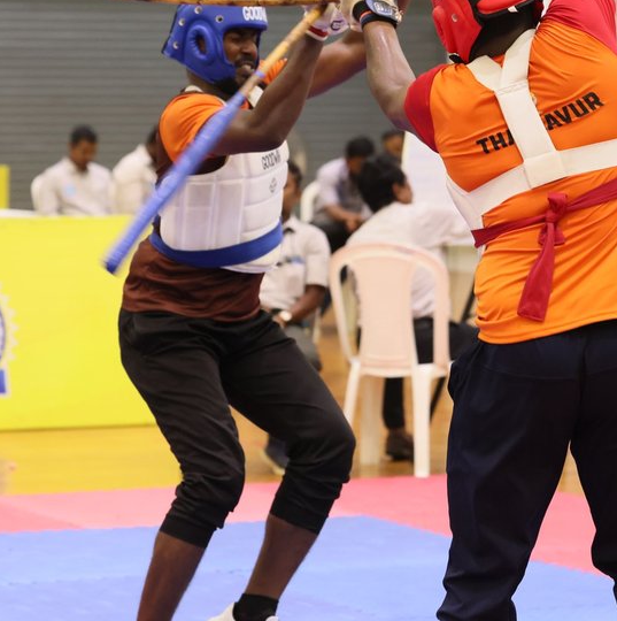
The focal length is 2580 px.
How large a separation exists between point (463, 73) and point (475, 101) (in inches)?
4.4

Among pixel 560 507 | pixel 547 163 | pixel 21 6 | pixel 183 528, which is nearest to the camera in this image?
pixel 547 163

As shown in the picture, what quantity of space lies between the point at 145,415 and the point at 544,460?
8.57 meters

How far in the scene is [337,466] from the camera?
7.07 metres

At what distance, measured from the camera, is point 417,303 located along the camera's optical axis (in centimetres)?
1233

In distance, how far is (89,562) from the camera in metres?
9.47

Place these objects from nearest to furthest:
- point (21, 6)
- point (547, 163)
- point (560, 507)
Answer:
1. point (547, 163)
2. point (560, 507)
3. point (21, 6)

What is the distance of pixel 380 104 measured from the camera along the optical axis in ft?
18.8

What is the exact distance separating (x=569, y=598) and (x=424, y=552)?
1.18 meters

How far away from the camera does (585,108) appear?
211 inches

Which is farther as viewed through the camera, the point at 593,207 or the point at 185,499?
the point at 185,499

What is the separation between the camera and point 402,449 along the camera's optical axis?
494 inches

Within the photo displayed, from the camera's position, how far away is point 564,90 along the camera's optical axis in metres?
5.36

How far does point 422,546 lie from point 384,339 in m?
2.34

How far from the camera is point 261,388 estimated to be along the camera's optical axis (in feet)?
23.5

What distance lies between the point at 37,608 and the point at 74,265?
5503mm

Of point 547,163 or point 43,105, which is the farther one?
point 43,105

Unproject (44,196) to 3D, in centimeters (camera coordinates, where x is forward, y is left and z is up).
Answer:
(2131, 218, 94)

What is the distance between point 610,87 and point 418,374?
6.53m

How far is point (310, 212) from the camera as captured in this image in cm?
2075

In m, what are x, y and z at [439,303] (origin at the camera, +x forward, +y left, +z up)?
(12.06, -0.61, 0.03)

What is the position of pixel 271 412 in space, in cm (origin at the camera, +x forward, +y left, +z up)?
(714, 10, -28)

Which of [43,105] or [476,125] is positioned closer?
[476,125]
